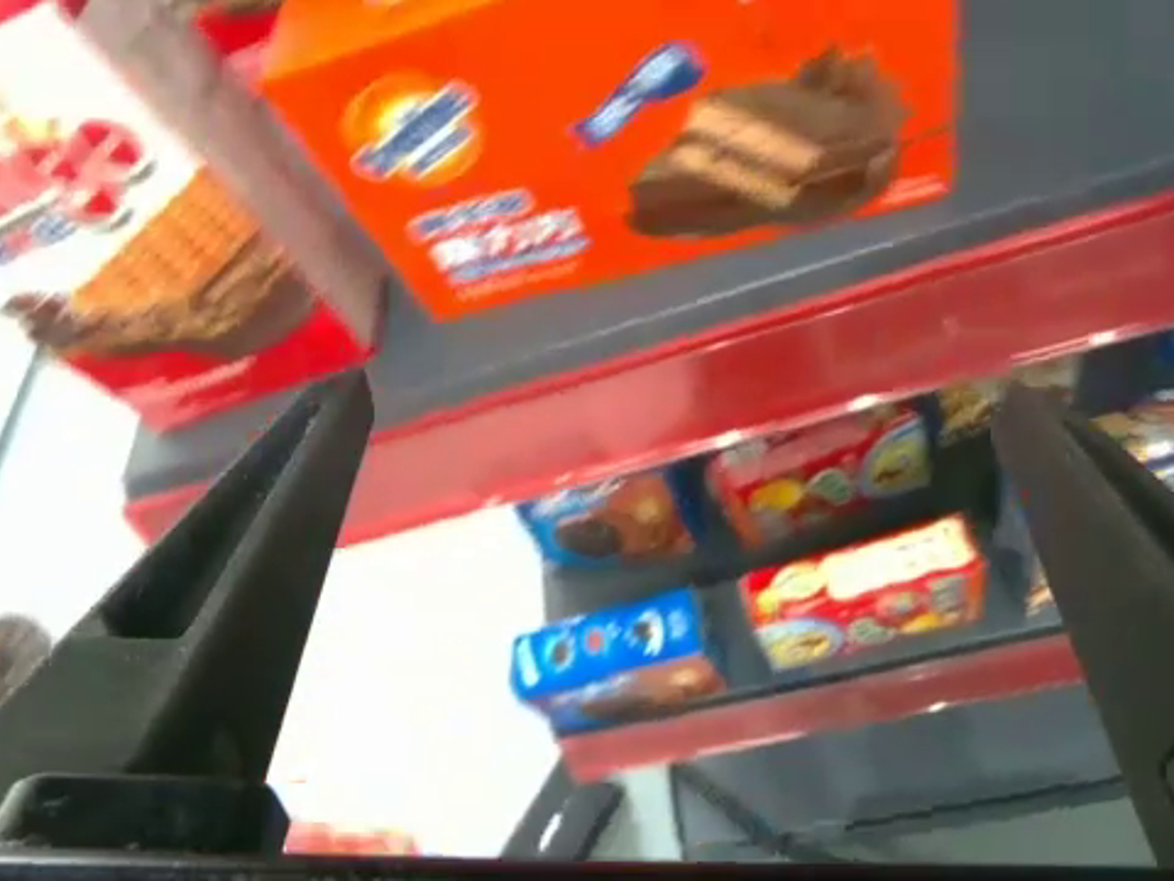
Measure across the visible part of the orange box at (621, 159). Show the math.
True size ≈ 15.7 cm
Opposite edges: (316, 159), (952, 159)
Size in pixels = 952 − 316 = 636 px
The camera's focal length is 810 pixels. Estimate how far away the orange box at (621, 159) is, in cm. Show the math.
Distance from the camera = focal length × true size ÷ size in pixels = 810 × 15.7 ÷ 636 = 20.0 cm
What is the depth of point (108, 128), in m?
0.181
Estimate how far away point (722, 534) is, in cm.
61.8
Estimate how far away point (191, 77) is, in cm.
19.7
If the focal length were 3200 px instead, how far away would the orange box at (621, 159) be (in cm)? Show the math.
Distance from the camera = focal length × true size ÷ size in pixels = 3200 × 15.7 ÷ 636 = 79.0 cm
